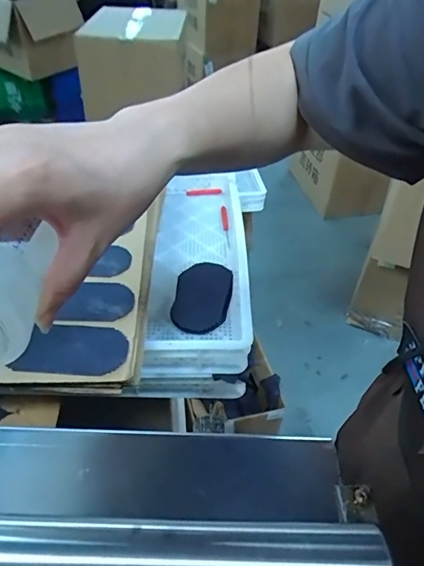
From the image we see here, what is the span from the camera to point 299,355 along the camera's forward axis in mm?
1510

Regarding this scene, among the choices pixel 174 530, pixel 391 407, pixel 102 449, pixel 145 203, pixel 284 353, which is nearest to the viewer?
pixel 174 530

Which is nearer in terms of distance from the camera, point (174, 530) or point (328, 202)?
point (174, 530)

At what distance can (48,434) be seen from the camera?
11.55 inches

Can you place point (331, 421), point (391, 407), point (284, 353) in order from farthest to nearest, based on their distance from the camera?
point (284, 353), point (331, 421), point (391, 407)

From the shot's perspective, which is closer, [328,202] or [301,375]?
[301,375]

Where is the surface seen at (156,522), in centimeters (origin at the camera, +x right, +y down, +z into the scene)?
(-2.9, 12.5, 22.1)

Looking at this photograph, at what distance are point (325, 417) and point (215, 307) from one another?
0.91 meters

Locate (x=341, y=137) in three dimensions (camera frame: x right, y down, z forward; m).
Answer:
(0.102, -0.115, 0.350)

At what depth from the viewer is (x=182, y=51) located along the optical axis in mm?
2053

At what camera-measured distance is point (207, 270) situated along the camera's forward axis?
667mm

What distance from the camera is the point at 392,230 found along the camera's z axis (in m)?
1.19

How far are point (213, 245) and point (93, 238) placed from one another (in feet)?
1.64

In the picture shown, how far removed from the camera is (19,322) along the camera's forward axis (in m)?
0.21

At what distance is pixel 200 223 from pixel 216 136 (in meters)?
0.46

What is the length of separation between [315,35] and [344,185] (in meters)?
1.74

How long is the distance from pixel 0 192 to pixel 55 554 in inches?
6.95

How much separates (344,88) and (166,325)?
370 millimetres

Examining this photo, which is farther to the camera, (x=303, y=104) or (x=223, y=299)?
(x=223, y=299)

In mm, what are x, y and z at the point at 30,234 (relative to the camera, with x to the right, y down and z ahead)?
(-97, -26, 231)

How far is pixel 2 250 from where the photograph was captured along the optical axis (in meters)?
0.21

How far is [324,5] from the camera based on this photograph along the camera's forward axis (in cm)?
189.2

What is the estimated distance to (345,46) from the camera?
1.038 ft
